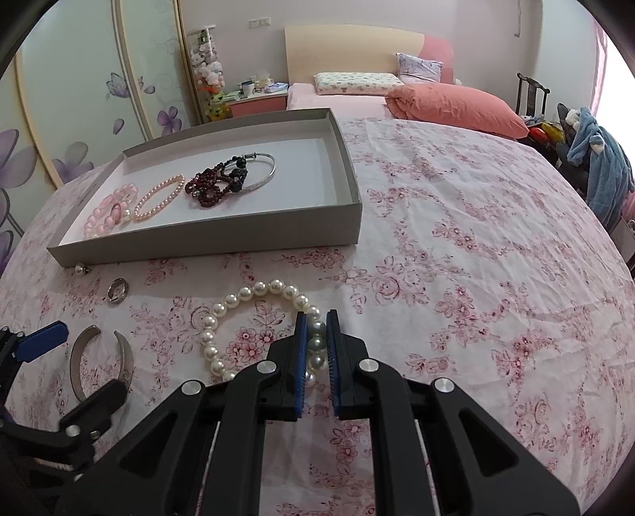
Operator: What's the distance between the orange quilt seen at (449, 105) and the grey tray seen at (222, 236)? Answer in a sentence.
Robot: The 3D distance between the orange quilt seen at (449, 105) and the grey tray seen at (222, 236) comes to 114.6 cm.
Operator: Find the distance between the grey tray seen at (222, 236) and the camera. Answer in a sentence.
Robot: Relative to the camera, the grey tray seen at (222, 236) sits at a depth of 14.7 cm.
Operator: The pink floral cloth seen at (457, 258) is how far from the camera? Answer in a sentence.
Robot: The distance between the lens and the pink floral cloth seen at (457, 258) is 15.1 cm.
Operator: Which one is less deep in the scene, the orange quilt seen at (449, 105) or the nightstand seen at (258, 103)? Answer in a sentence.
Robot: Depth-wise, of the orange quilt seen at (449, 105) and the nightstand seen at (258, 103), the nearer is the orange quilt.
